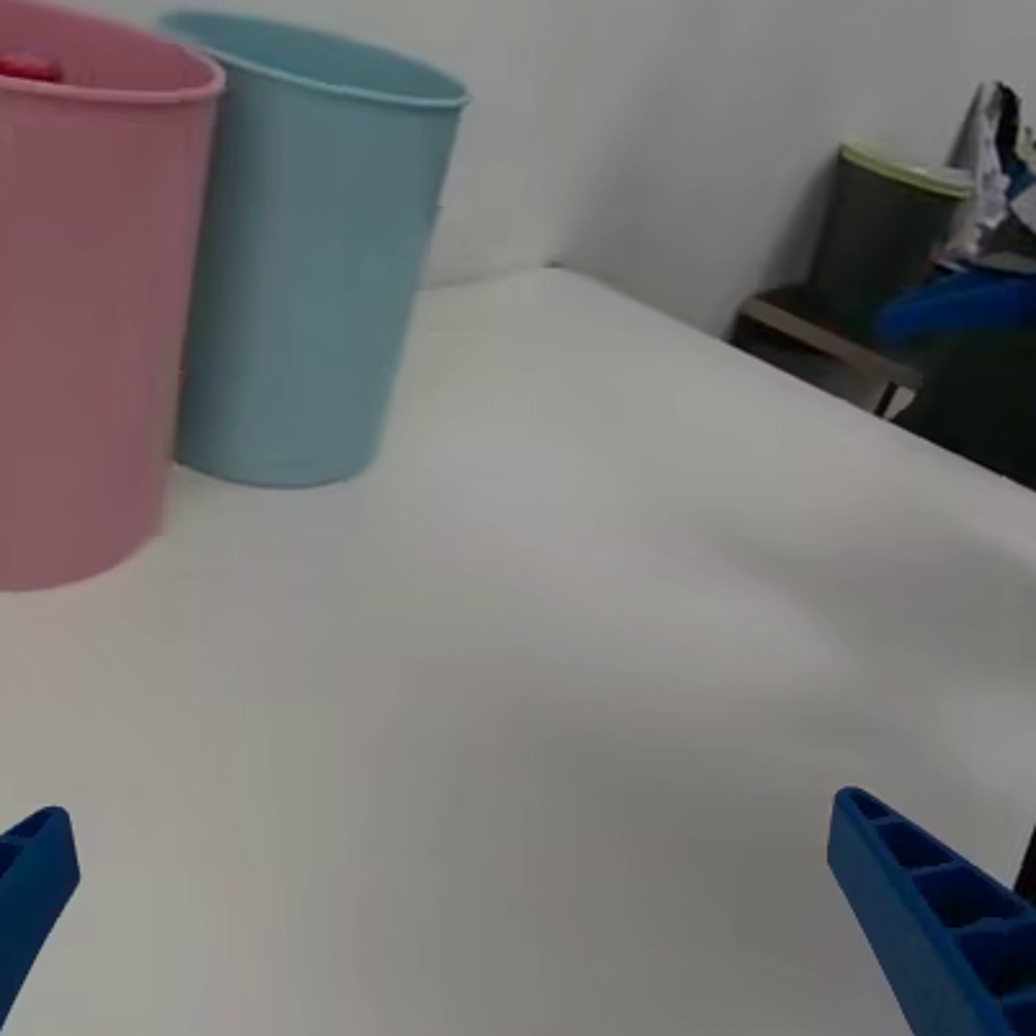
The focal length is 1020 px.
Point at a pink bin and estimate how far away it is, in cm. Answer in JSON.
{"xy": [21, 297], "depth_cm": 38.7}
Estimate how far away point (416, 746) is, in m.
0.440
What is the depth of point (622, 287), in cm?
122.4
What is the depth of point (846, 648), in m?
0.578
